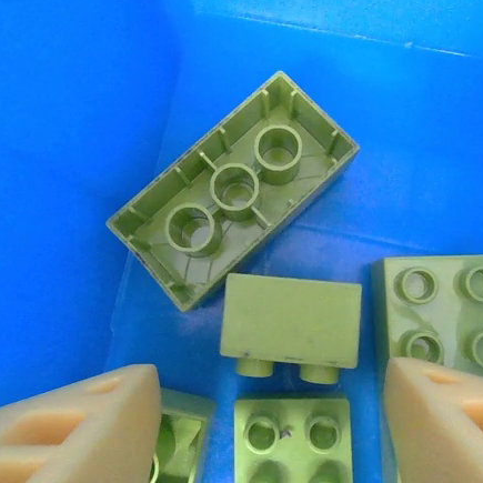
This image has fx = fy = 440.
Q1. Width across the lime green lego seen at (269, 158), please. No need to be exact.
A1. 3cm

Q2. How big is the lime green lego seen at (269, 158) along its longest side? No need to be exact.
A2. 6cm

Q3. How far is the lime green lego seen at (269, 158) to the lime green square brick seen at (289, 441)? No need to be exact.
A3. 8cm

